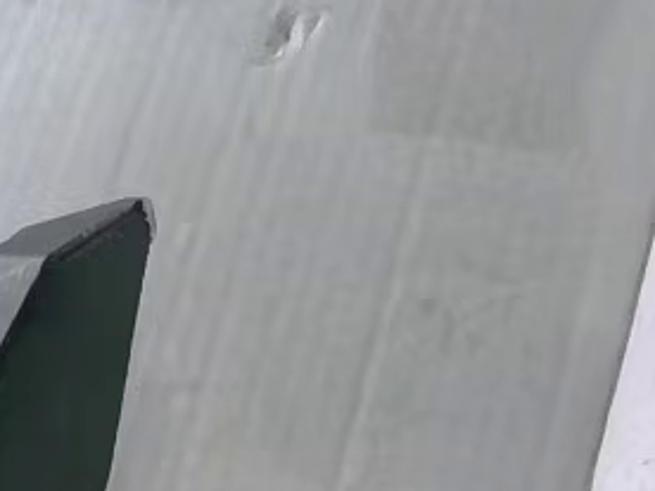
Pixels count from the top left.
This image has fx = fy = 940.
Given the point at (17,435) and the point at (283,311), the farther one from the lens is the point at (283,311).
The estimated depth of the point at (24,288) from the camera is 7 centimeters.
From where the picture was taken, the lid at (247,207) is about 12 centimeters away.
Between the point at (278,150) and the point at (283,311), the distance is 2 centimeters.
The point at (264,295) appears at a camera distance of 12 centimeters.
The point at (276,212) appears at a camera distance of 12 centimeters.
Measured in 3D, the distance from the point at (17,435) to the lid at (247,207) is 6 centimeters.
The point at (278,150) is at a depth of 12 centimeters.
